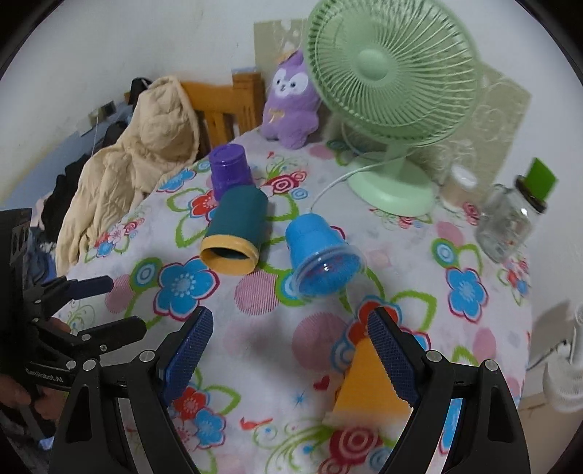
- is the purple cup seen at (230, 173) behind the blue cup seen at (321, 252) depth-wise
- Yes.
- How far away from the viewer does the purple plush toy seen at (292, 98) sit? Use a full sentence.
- Seen from the camera, the purple plush toy seen at (292, 98) lies at a depth of 35.4 centimeters.
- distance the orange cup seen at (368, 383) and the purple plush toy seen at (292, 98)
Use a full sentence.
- The segment joining the orange cup seen at (368, 383) and the purple plush toy seen at (292, 98) has a length of 44.7 centimeters.
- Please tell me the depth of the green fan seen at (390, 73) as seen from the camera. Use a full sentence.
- Measured from the camera, the green fan seen at (390, 73) is 15.0 centimeters away.
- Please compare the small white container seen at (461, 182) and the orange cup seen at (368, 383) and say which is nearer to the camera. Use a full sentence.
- Between the small white container seen at (461, 182) and the orange cup seen at (368, 383), the one that comes first in depth is the orange cup.
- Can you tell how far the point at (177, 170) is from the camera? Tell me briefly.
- The point at (177, 170) is at a depth of 62.1 centimeters.
